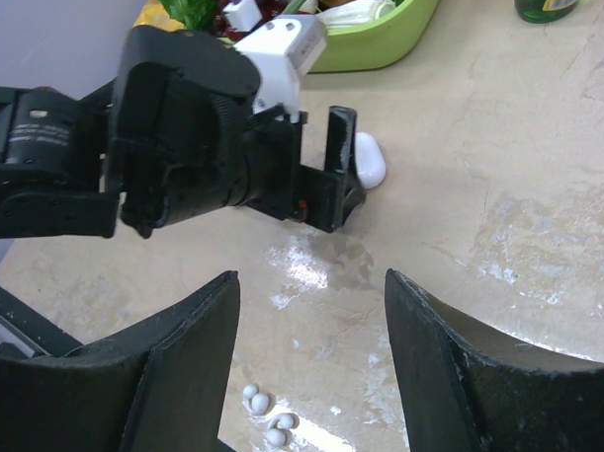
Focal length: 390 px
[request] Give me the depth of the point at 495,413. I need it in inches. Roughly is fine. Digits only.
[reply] 2
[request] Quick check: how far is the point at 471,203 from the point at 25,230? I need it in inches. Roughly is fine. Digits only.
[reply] 13
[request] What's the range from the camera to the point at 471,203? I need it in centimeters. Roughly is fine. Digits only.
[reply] 35
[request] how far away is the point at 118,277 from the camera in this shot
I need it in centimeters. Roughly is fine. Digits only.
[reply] 52
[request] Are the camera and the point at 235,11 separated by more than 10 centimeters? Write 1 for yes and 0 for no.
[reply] 1
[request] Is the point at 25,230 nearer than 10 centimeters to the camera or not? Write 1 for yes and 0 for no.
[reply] 0
